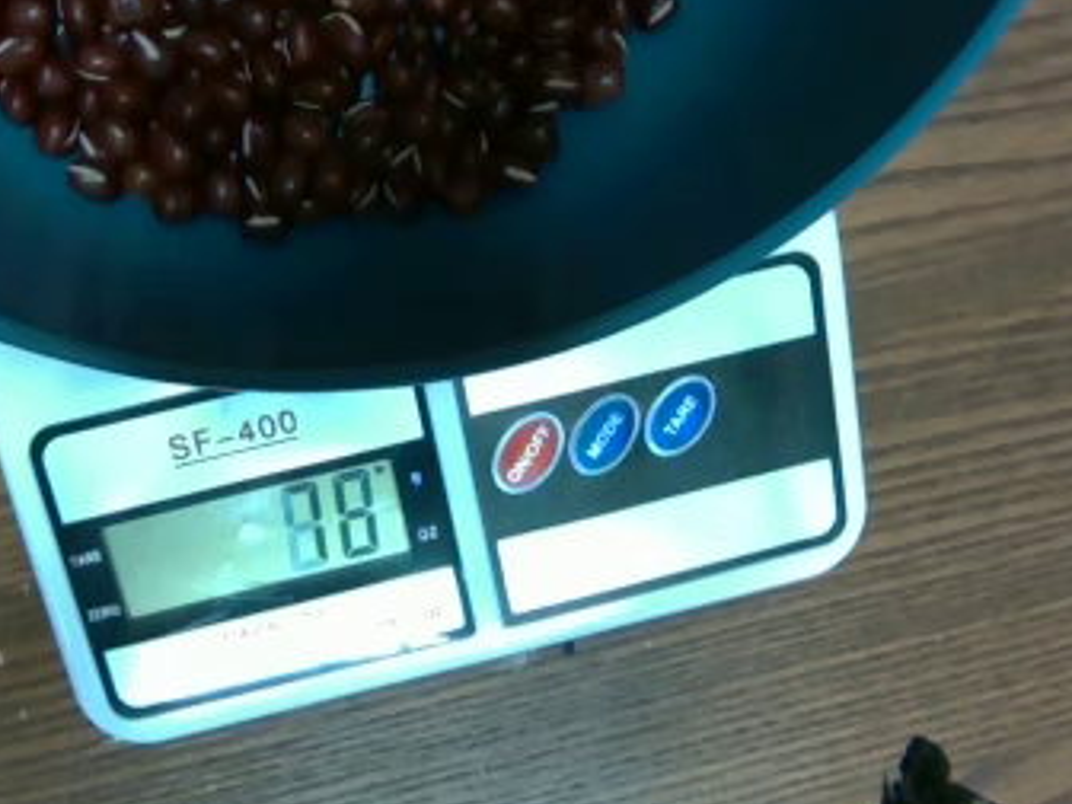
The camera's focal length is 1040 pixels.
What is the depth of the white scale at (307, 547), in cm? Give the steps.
True span ≈ 15.3 cm
Edge pixels: (25, 544), (856, 429)
Span in the image = sqrt((856 - 25)^2 + (544 - 429)^2) = 839 px
Depth = focal length * true span / span in the image = 1040 * 15.3 / 839 = 19.0 cm
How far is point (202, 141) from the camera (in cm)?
14.7
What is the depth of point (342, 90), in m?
0.148
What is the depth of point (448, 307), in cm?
12.3
